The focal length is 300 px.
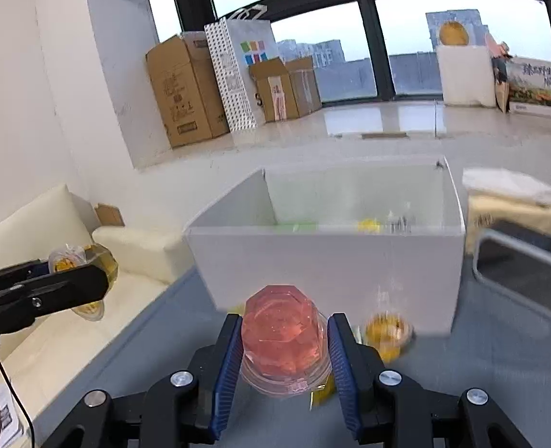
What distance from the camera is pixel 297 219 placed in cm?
49.3

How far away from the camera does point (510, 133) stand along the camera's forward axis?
0.378 m

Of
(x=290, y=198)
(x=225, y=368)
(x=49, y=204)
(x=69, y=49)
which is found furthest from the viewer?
(x=49, y=204)

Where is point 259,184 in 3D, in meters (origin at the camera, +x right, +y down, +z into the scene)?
(-0.026, -0.063, 0.468)

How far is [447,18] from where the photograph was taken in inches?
27.18

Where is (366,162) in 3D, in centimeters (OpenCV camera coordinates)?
(12.7, -8.8, 39.8)

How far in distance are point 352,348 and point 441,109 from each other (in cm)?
76.9

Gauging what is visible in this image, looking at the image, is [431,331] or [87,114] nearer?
[431,331]

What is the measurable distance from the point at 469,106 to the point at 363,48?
1.479 ft

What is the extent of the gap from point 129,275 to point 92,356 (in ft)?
1.440

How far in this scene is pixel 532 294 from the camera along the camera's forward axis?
0.218 m

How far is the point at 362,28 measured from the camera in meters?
0.861

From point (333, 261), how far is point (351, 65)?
3.186 ft

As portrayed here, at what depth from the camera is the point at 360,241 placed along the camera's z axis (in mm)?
230

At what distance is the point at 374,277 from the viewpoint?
9.55 inches

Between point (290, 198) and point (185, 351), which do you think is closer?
point (185, 351)

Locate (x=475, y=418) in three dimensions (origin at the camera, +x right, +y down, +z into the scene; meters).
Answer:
(0.050, 0.047, 0.048)

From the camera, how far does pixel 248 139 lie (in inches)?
28.87

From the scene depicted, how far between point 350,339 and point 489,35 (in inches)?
40.54

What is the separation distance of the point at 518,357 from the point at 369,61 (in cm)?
103.0

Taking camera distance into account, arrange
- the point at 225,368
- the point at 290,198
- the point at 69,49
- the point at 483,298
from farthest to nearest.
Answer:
the point at 69,49
the point at 290,198
the point at 483,298
the point at 225,368

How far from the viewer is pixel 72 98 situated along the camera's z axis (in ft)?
3.029

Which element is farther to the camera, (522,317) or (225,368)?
(522,317)
